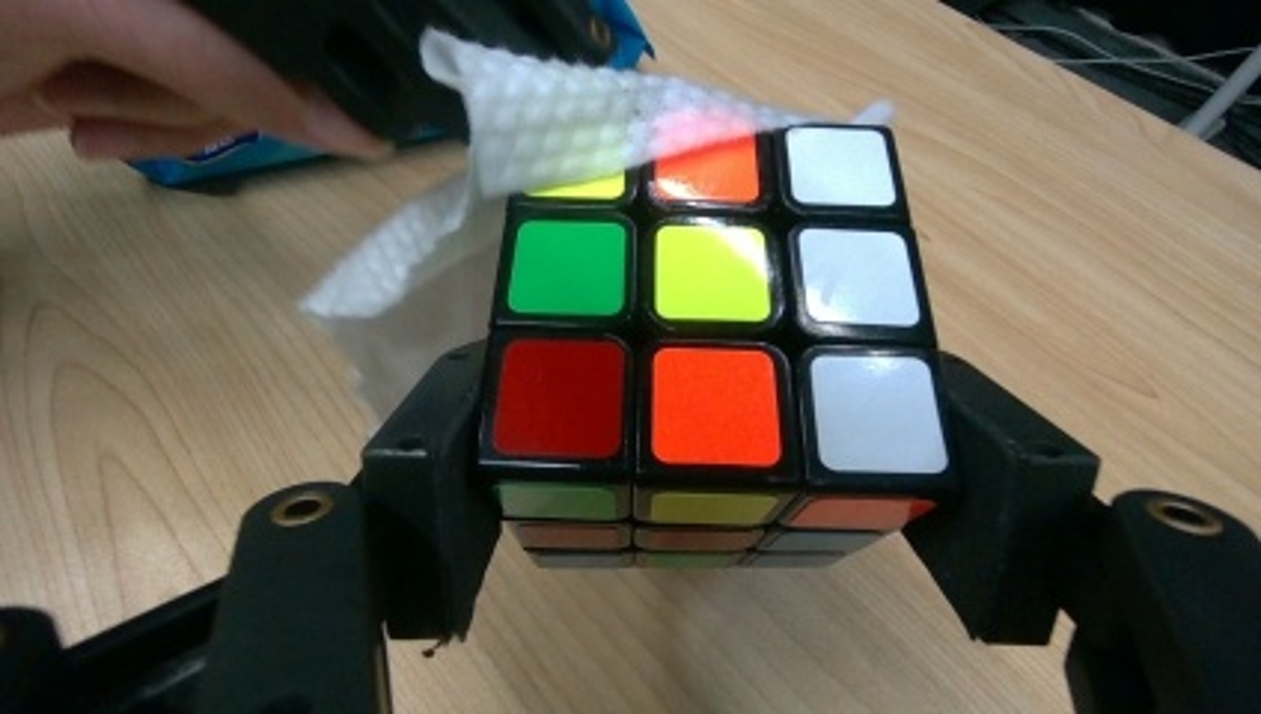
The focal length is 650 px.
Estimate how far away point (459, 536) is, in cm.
6.7
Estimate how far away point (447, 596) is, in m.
0.066
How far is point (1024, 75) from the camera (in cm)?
35.7
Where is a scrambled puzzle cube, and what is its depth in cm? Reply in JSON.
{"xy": [715, 435], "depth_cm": 6.6}
